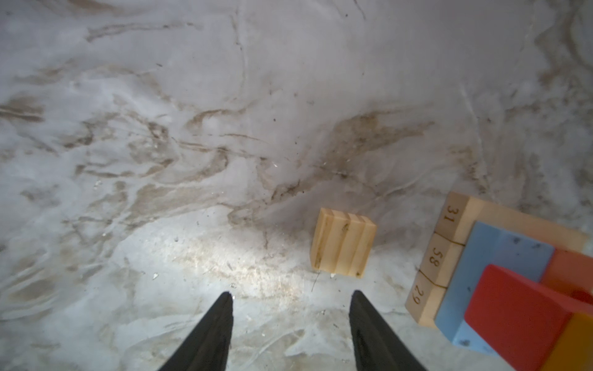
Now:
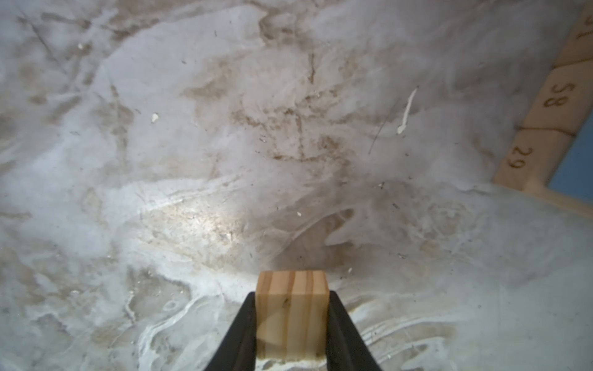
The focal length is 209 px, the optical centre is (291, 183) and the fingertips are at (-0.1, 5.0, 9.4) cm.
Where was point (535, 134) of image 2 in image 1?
[425, 280]
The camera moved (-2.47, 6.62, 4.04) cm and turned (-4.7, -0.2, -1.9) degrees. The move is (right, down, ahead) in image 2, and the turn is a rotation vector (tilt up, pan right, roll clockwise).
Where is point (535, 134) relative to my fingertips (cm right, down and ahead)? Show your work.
Same point in image 1: (425, 280)
Lens distortion: small, but non-square pixels can throw off triangulation
Depth: about 8.8 cm
Right of the camera = (x - centre x) * depth / focal length = (535 - 291) * 8.8 / 209 = 10.3 cm
Down from the camera = (y - centre y) * depth / focal length = (134 - 183) * 8.8 / 209 = -2.1 cm
Offset = (right, down, depth) - fingertips = (10.3, -2.1, 8.8) - (-0.1, 5.0, 9.4) = (10.4, -7.1, -0.6) cm
Between the fingers? no
